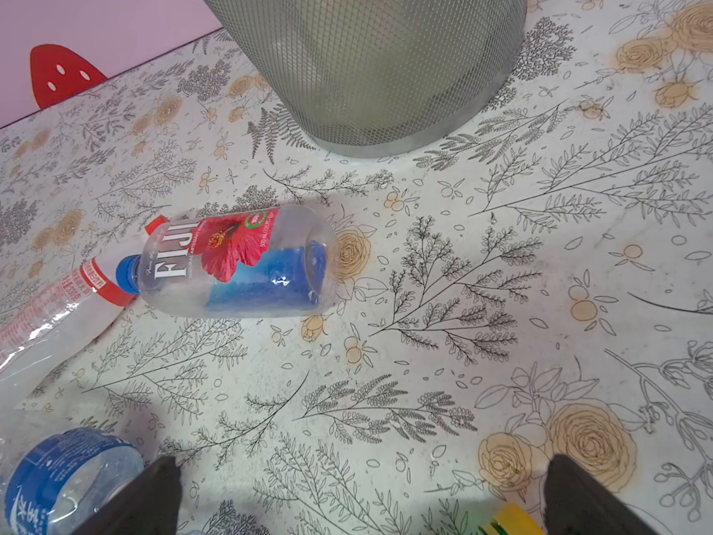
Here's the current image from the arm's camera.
Query: If the robot kept only the right half of the image, would the white-capped bottle @ (40, 470) still be visible?
Result: no
Query: Suppose someone rolled the white-capped bottle @ (40, 470) directly at the yellow cap @ (515, 533). Would it head toward the left or right of the photo?
Result: right
Query: If you cut the picture in two and binned the half with the yellow cap @ (515, 533), which half, left or right, did you bin?
Result: right
